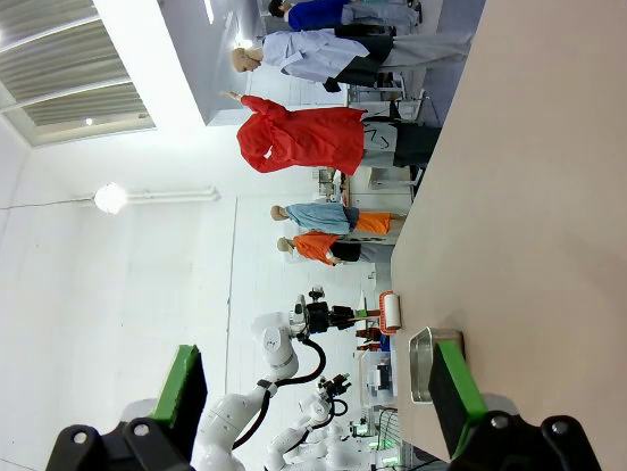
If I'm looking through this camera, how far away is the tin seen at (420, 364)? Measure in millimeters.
Seen from the camera, the tin seen at (420, 364) lies at a depth of 752 mm.
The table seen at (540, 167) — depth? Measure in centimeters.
Measured from the camera, the table seen at (540, 167) is 37.6 cm away.
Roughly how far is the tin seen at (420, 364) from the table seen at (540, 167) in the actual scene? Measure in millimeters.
The straight-line distance between the tin seen at (420, 364) and the table seen at (540, 167) is 494 mm.
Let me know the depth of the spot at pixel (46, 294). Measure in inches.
The camera is separated from the spot at pixel (46, 294) by 165.8 in.
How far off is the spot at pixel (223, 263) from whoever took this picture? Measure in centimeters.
The distance from the camera to the spot at pixel (223, 263) is 514.3 cm.
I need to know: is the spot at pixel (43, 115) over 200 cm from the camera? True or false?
true
